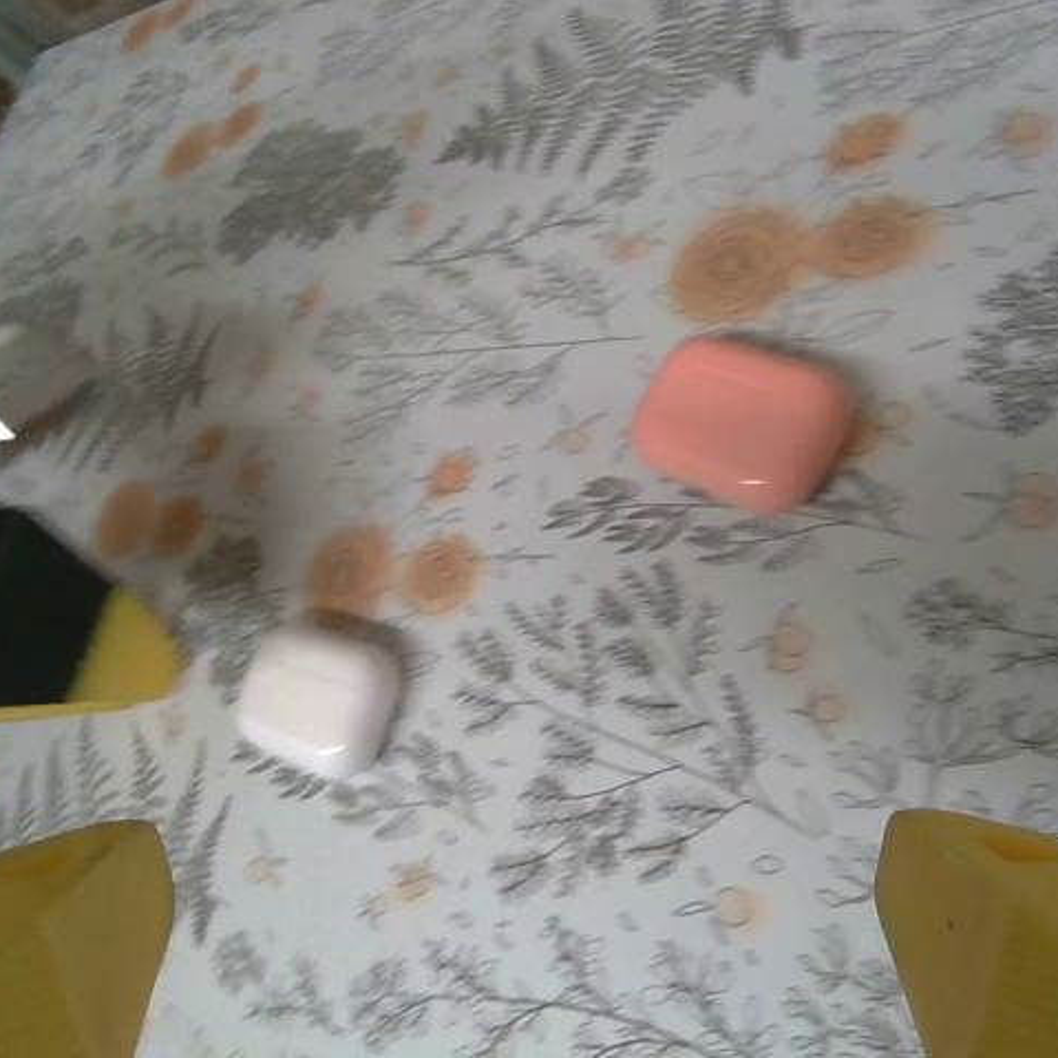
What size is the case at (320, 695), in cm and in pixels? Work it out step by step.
Actual size ~ 5.6 cm
Edges: (287, 763), (360, 617)
Size in the image = sqrt((360 - 287)**2 + (763 - 617)**2) = 163 px
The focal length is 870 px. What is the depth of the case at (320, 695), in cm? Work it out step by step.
Distance from the camera = focal length * actual size / size in the image = 870 * 5.6 / 163 = 29.9 cm
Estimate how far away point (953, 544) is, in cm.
21.9
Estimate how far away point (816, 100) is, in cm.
29.2
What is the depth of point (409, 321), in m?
0.352
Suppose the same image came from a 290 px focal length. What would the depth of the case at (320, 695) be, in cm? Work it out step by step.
Distance from the camera = focal length * actual size / size in the image = 290 * 5.6 / 163 = 10.0 cm
